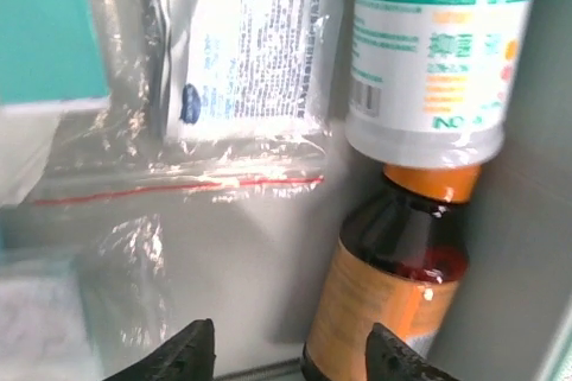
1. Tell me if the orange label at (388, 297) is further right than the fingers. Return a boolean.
True
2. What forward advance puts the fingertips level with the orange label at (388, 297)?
About 1.6 cm, forward only.
